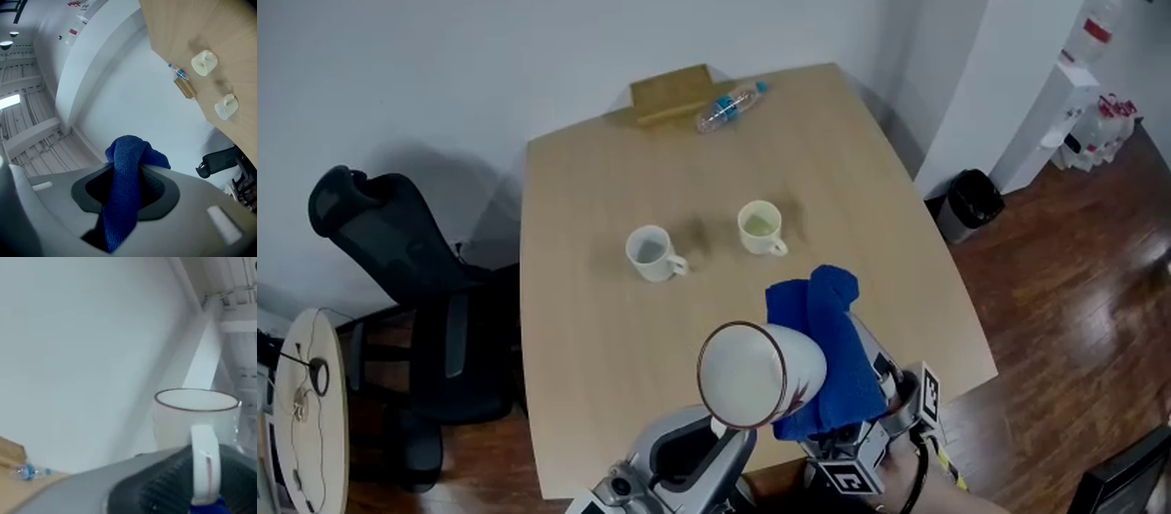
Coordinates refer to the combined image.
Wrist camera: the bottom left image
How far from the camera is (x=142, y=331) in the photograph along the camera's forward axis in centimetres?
116.9

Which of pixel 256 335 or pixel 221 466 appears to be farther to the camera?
pixel 256 335

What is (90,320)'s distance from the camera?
3.071 feet

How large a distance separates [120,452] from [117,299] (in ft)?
3.579

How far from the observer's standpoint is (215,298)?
1484 mm

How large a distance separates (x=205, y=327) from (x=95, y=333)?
1061 millimetres

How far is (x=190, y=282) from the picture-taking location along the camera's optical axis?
126.1cm

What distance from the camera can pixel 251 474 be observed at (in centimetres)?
5.8

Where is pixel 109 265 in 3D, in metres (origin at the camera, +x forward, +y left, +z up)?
(0.906, 0.187, 0.763)

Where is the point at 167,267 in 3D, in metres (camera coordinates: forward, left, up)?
(1.192, -0.276, 1.093)

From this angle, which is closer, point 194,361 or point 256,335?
point 194,361

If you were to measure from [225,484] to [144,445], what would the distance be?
3.831 ft

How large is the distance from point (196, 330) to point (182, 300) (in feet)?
1.161

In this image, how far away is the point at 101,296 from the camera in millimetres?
934

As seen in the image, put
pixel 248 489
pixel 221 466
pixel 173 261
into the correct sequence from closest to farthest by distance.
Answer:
pixel 248 489, pixel 221 466, pixel 173 261

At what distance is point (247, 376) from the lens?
2505 mm

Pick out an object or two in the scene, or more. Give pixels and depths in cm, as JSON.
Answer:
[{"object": "mug", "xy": [194, 418], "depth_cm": 10.3}]

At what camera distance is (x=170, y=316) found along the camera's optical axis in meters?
1.322
